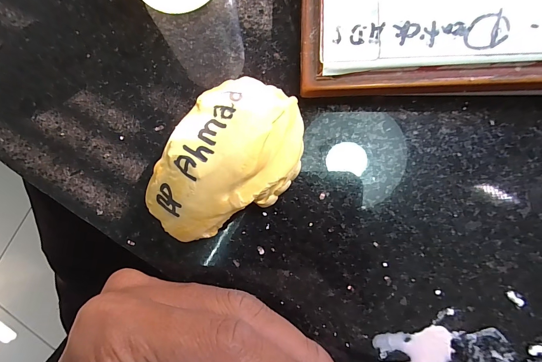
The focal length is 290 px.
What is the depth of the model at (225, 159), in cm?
11.6
